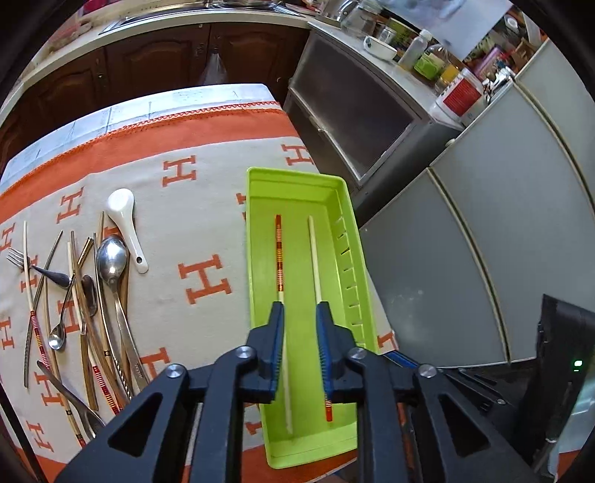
depth at the green tray located at [257, 207]	264 mm
nearest pick (point [206, 168], the white ceramic spoon located at [124, 222])	The white ceramic spoon located at [124, 222]
distance to point [177, 187] minus distance to point [141, 245]	37 mm
camera-nearest of point [410, 100] and point [146, 272]	Point [146, 272]
point [459, 184] range from camera	402 mm
depth of point [167, 249]	217 mm
distance between the white ceramic spoon located at [124, 222] and the green tray located at [257, 207]	158 mm
point [177, 187] to point [167, 249] straight line	82 mm
